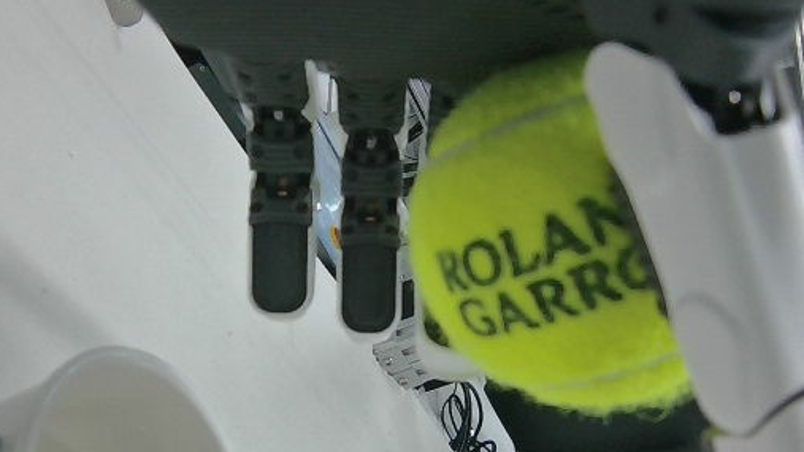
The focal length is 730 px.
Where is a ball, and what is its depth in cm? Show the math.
Pixel: (533, 276)
Edge pixels: (475, 91), (578, 410)
Span in the image = √((578 − 475)² + (410 − 91)²) = 335 px
Real span ≈ 5.1 cm
Depth = focal length × real span ÷ span in the image = 730 × 5.1 ÷ 335 = 11.1 cm
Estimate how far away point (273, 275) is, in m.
0.21
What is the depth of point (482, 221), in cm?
10.6
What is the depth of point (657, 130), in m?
0.08
